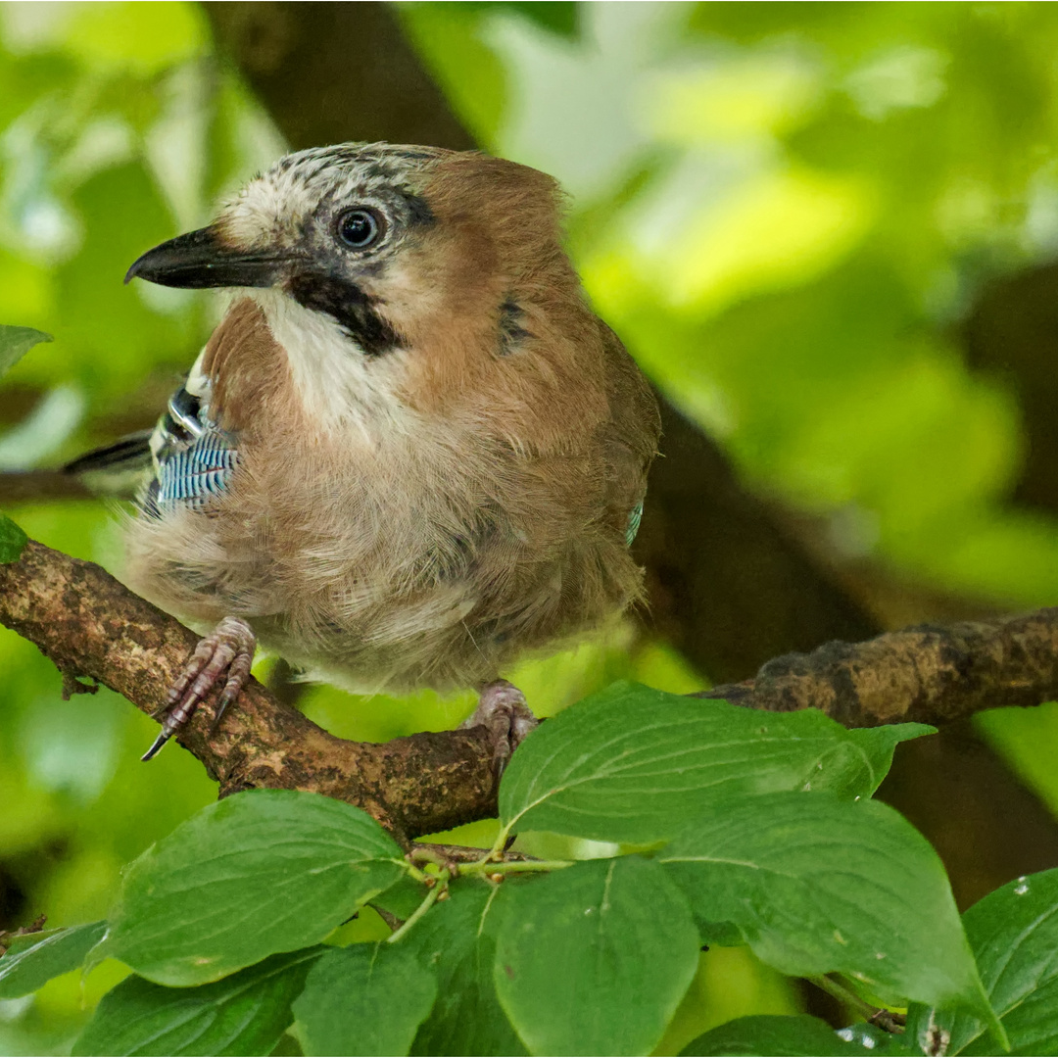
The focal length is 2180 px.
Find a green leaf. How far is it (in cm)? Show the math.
Location: (679, 762)
Edges: (501, 781), (930, 730)
Span in pixels = sqrt((930 - 501)**2 + (781 - 730)**2) = 432 px
Real span ~ 5.9 cm
Distance from the camera = focal length * real span / span in pixels = 2180 * 5.9 / 432 = 29.8 cm
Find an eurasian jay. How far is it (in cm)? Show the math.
Location: (390, 433)
Edges: (366, 691), (418, 148)
Span in pixels = sqrt((418 - 366)**2 + (691 - 148)**2) = 545 px
Real span ~ 11.2 cm
Distance from the camera = focal length * real span / span in pixels = 2180 * 11.2 / 545 = 44.8 cm
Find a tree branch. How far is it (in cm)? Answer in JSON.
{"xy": [461, 757], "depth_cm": 41.8}
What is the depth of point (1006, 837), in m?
0.55
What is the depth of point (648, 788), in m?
0.29
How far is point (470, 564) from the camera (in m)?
0.45
